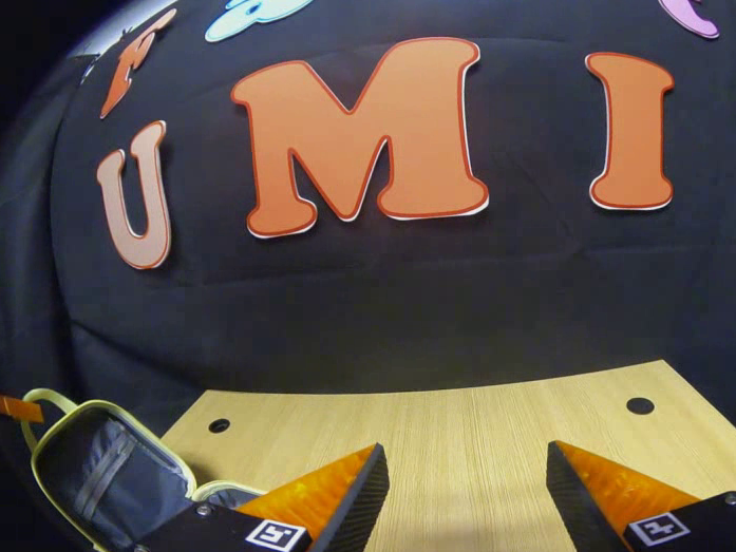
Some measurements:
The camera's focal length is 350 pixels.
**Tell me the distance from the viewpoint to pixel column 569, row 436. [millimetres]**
About 398mm.

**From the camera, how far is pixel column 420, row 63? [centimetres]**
About 35.4cm.

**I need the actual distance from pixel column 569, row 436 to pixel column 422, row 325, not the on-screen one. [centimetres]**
About 31.7cm.

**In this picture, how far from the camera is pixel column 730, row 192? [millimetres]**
About 313mm.

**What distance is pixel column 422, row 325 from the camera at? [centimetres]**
About 52.7cm.

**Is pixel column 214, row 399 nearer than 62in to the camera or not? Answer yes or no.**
Yes.

